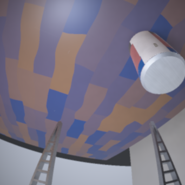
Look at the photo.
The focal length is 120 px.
The picture puts the can at a depth of 5.3 inches.
